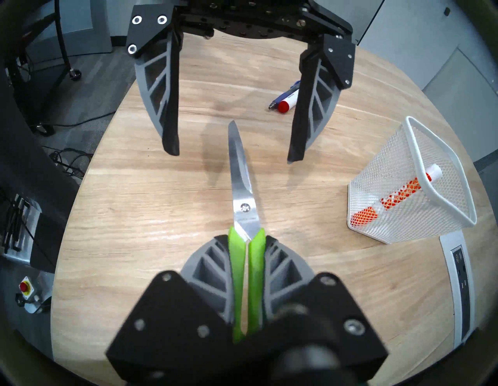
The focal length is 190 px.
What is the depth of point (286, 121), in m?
0.28
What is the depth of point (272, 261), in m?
0.09
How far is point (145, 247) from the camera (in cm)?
15.4
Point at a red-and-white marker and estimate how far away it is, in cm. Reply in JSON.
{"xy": [289, 102], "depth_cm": 27.8}
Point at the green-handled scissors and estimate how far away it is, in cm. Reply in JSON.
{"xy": [246, 229], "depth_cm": 12.1}
